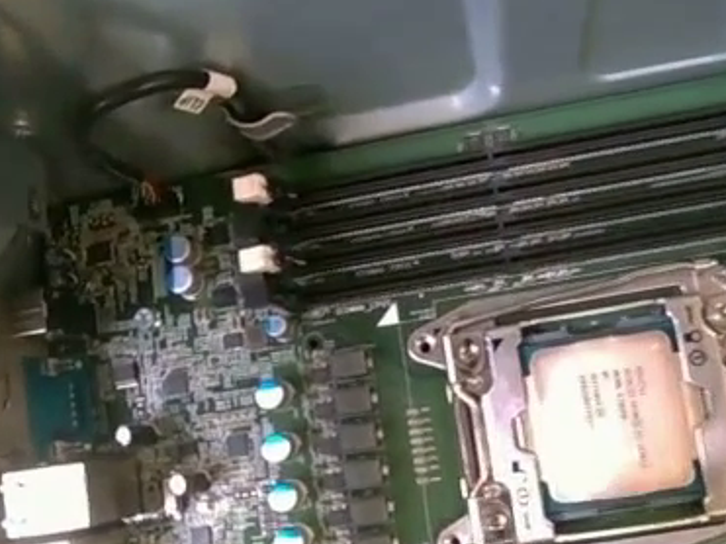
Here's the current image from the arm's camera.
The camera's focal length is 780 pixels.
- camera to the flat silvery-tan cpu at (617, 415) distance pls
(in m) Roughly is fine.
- about 0.20 m
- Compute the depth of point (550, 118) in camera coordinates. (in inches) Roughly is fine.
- about 9 in
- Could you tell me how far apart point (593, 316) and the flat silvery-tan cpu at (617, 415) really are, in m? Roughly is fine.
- about 0.03 m
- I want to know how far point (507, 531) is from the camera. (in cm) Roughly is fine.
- about 20 cm
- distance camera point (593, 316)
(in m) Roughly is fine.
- about 0.21 m
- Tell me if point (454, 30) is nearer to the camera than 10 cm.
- no
